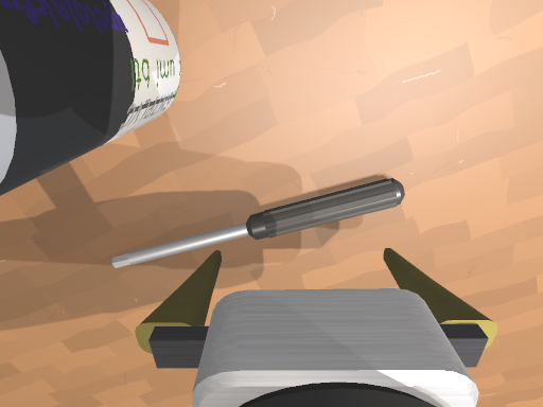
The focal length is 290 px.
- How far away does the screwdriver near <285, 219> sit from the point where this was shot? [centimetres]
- 14.1 cm.
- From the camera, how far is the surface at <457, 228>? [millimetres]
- 160 mm.
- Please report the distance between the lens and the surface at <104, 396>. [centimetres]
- 22.5 cm.
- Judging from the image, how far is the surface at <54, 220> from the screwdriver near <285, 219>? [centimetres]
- 12.5 cm.
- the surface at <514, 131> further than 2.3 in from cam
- Yes.
